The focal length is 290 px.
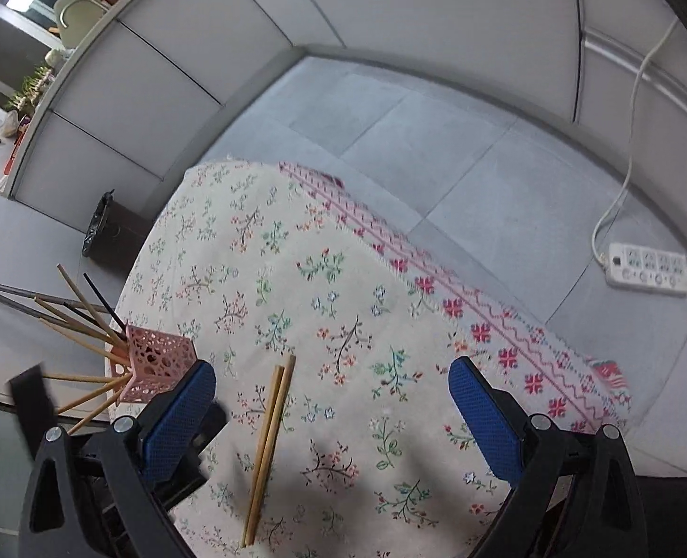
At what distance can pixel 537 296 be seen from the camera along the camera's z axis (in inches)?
15.76

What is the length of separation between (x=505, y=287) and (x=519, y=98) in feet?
1.30

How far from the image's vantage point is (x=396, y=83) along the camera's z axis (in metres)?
0.69

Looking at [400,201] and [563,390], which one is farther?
[400,201]

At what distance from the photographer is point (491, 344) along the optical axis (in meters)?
0.19

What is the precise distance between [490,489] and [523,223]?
0.44 metres

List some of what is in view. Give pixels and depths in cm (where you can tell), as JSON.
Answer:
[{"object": "dark bin", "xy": [109, 234], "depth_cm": 78.5}, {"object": "white power strip", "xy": [647, 270]}, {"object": "grey tiled floor", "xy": [456, 135], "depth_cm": 55.6}]

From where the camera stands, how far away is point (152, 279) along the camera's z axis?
427 mm

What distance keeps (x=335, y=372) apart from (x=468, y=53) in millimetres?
637

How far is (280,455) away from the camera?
0.769ft

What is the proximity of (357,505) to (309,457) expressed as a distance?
6.2cm

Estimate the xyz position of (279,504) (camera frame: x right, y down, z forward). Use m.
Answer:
(-0.060, 0.221, 0.217)

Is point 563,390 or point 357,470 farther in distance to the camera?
point 357,470

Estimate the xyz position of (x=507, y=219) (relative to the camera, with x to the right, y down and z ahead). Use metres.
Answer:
(0.297, -0.108, 0.458)

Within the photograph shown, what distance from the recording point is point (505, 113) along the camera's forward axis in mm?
512

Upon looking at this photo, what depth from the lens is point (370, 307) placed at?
239 mm

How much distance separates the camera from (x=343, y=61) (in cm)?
85.5

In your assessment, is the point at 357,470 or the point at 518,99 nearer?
the point at 357,470
